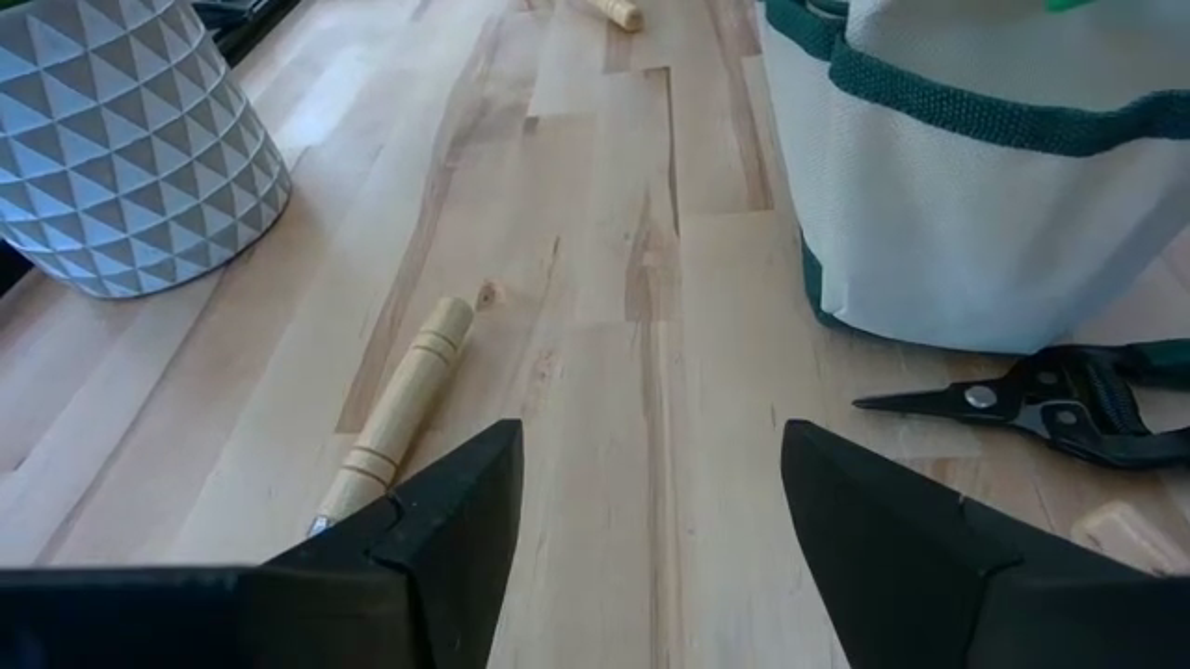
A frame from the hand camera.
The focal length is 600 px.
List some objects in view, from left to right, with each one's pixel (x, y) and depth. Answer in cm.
1. gray geometric pot: [132, 162]; 26.1 cm
2. wooden tool handle: [369, 469]; 19.4 cm
3. white canvas bag: [980, 175]; 14.0 cm
4. black pruning shears: [1079, 400]; 17.5 cm
5. wooden tool handle: [1116, 530]; 14.8 cm

